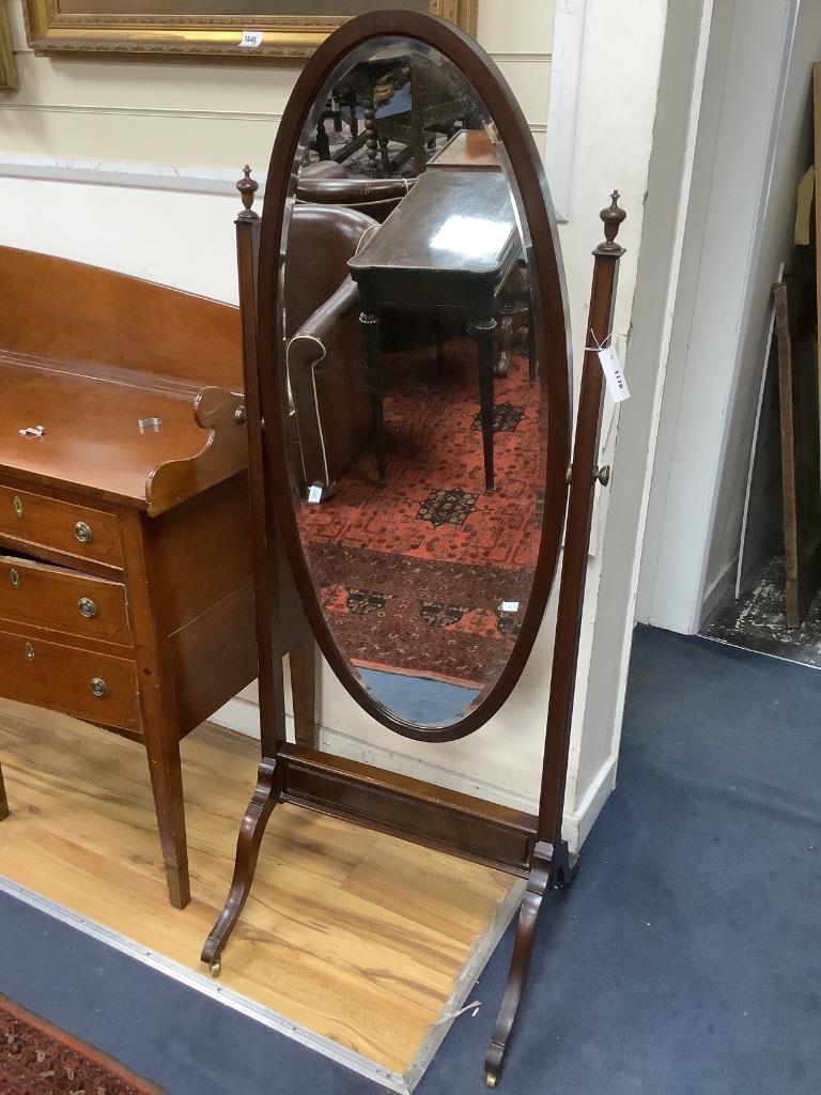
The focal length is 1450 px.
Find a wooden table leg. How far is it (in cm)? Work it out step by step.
Location: (155, 706)
Edges: (133, 512), (182, 907)
Size in pixels = sqrt((182 - 133)^2 + (907 - 512)^2) = 398 px
Physical size: about 68.3 cm
Depth = focal length * physical size / size in pixels = 1450 * 68.3 / 398 = 248.8 cm
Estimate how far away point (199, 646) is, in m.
2.57
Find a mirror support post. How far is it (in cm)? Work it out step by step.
Location: (267, 592)
Edges: (218, 975), (257, 182)
Size in pixels = sqrt((257 - 218)^2 + (975 - 182)^2) = 794 px
Physical size: about 140.9 cm
Depth = focal length * physical size / size in pixels = 1450 * 140.9 / 794 = 257.3 cm
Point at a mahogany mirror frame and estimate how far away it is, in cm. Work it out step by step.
Location: (547, 350)
Edges: (411, 15), (444, 738)
Size in pixels = sqrt((444 - 411)^2 + (738 - 15)^2) = 724 px
Physical size: about 108.5 cm
Depth = focal length * physical size / size in pixels = 1450 * 108.5 / 724 = 217.3 cm
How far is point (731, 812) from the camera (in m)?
2.99
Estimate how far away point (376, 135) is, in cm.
218.8
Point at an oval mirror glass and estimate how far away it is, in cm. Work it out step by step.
Location: (419, 388)
Edges: (398, 37), (442, 733)
Size in pixels = sqrt((442 - 398)^2 + (733 - 37)^2) = 697 px
Physical size: about 109.8 cm
Depth = focal length * physical size / size in pixels = 1450 * 109.8 / 697 = 228.4 cm
